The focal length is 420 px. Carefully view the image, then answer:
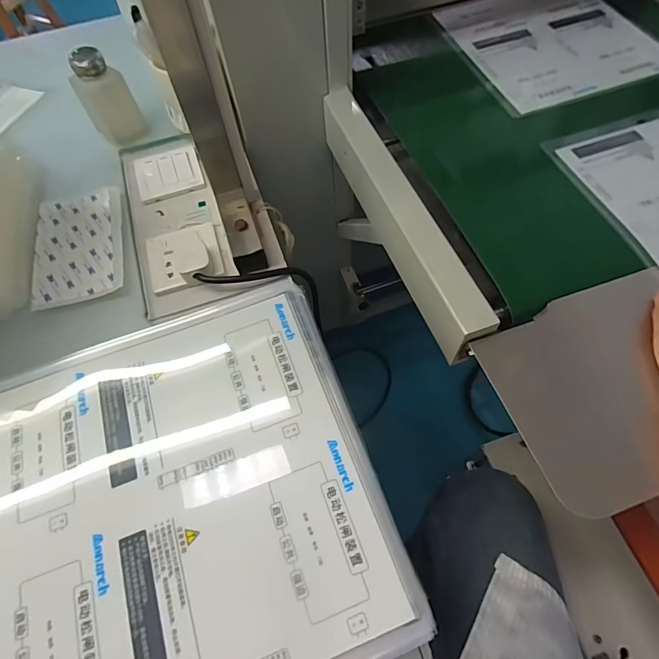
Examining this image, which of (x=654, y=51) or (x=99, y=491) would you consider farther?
(x=654, y=51)

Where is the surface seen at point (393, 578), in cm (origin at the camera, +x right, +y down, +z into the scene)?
(4.3, 16.8, 28.2)

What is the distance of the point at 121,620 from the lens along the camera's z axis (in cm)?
27.9

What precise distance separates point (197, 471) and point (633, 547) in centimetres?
46.1

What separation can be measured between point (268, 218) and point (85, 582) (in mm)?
420

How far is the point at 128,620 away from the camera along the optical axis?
0.279 meters

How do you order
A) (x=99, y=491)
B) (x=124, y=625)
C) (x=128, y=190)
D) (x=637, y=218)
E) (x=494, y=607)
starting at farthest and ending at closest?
(x=128, y=190) → (x=637, y=218) → (x=494, y=607) → (x=99, y=491) → (x=124, y=625)

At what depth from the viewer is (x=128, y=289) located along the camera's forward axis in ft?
1.593

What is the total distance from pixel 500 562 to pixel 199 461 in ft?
1.141

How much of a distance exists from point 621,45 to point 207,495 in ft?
2.814

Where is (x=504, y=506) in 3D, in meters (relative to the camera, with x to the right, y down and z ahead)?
(0.215, 0.217, 0.514)

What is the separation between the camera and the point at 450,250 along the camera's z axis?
17.92 inches

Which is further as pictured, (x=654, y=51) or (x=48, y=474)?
(x=654, y=51)

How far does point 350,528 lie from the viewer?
297 mm

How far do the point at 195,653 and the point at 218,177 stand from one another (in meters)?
0.456

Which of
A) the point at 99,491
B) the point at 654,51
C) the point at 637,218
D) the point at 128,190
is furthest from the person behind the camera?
the point at 654,51

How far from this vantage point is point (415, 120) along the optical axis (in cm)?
58.4

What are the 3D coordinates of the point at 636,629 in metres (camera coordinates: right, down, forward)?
(0.408, 0.398, 0.558)

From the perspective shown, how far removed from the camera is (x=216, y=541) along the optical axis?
29.8 centimetres

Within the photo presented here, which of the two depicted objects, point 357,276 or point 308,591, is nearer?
point 308,591

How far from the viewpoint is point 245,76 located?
754 mm

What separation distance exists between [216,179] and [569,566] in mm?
700

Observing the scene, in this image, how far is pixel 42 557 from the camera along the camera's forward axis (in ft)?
0.980
